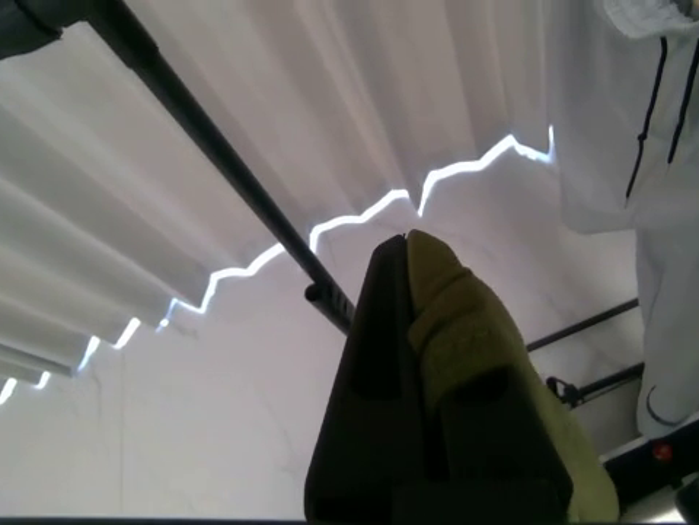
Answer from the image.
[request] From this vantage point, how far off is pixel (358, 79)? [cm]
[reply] 113.1 cm
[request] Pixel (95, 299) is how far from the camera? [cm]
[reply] 145.5 cm
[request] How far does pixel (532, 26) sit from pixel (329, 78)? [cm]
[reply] 53.1 cm
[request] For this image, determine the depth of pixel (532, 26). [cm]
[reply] 117.3 cm
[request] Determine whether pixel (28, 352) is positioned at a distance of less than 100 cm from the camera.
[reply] no
